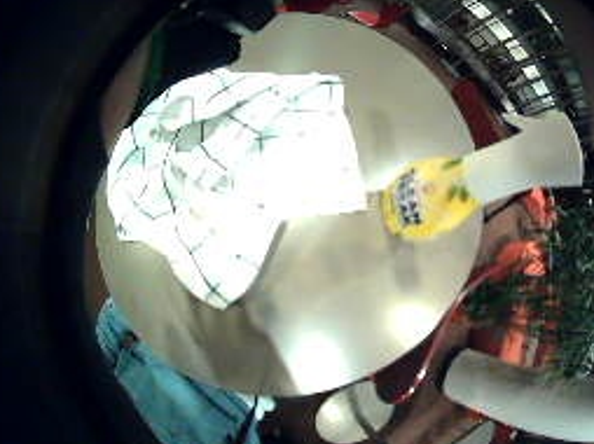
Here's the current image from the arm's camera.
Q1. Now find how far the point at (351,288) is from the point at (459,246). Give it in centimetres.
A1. I get 26cm.

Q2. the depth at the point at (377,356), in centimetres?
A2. Its depth is about 22cm.

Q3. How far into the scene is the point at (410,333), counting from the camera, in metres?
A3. I'd estimate 0.23m.

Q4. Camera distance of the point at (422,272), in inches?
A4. I'd estimate 10in.

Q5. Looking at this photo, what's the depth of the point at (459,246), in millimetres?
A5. Somewhere near 264mm.

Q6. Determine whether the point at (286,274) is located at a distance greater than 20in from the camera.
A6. no

